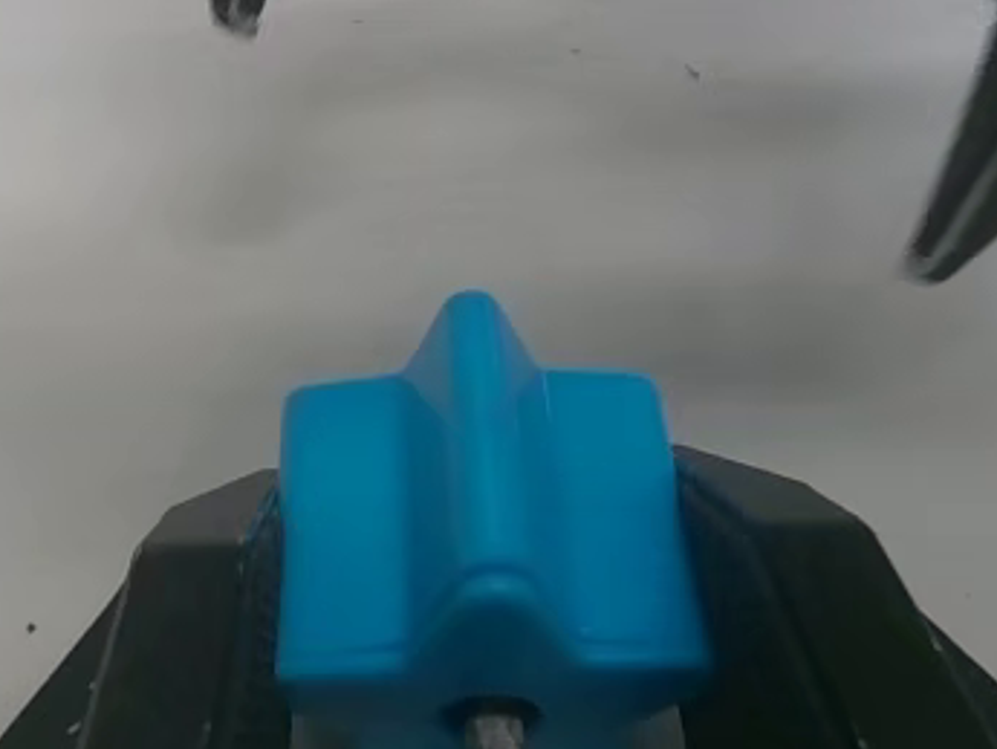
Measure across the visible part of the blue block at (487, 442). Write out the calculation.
Real size: about 3.1 cm
Opposite edges: (483, 292), (495, 700)
Size in pixels = sqrt((495 - 483)^2 + (700 - 292)^2) = 408 px
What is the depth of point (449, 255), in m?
0.139
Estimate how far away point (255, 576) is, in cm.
7.6
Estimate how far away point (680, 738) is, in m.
0.097
